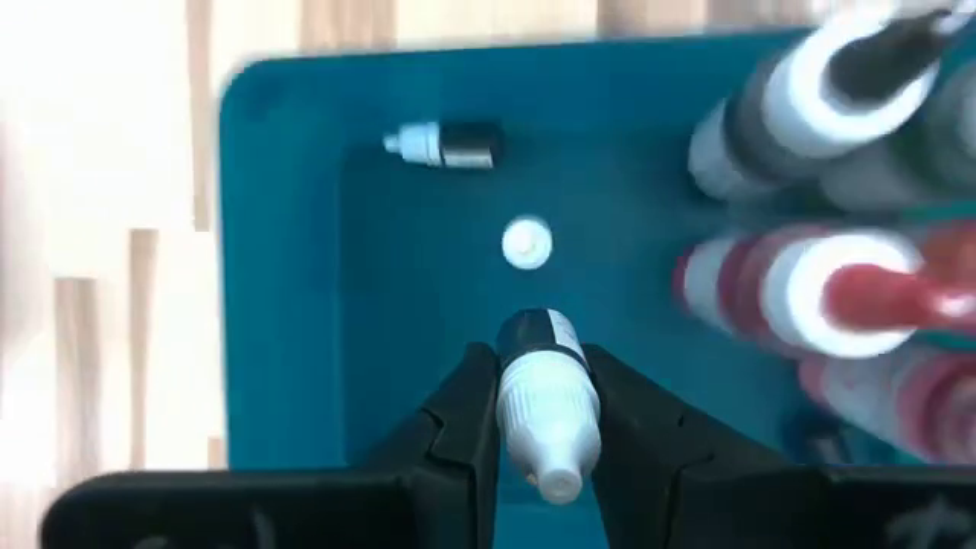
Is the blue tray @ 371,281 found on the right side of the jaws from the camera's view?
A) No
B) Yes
A

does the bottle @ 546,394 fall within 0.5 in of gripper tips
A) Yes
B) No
B

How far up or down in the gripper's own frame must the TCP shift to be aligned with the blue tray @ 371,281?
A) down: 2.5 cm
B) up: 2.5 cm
A

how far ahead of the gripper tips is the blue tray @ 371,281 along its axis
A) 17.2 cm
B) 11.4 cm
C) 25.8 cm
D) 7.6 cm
B

